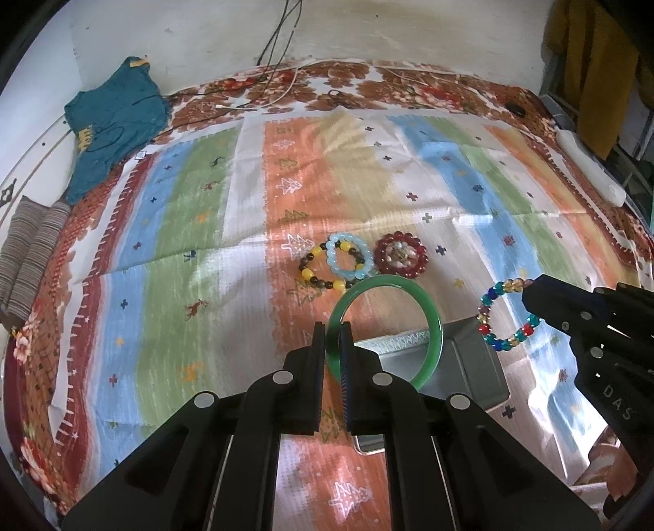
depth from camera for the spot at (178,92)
Approx. 0.632 m
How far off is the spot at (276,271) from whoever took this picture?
Approx. 0.305 m
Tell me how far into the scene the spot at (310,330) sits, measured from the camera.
Approx. 0.263 m
